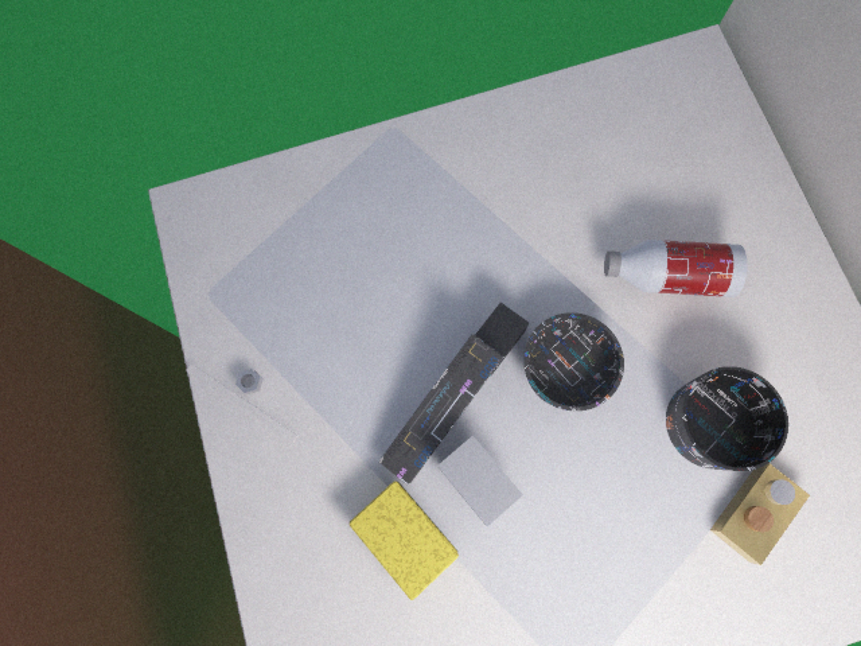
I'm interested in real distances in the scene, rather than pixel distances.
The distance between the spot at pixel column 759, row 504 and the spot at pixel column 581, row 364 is 24 cm.
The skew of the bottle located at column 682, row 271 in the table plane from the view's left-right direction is 4 degrees.
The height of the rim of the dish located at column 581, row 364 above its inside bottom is 4 cm.
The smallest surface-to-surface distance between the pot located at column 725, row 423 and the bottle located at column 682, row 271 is 9 cm.
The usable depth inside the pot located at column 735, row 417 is 6 cm.
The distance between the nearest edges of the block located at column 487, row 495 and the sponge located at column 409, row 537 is 4 cm.
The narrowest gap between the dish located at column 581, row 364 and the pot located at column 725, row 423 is 6 cm.
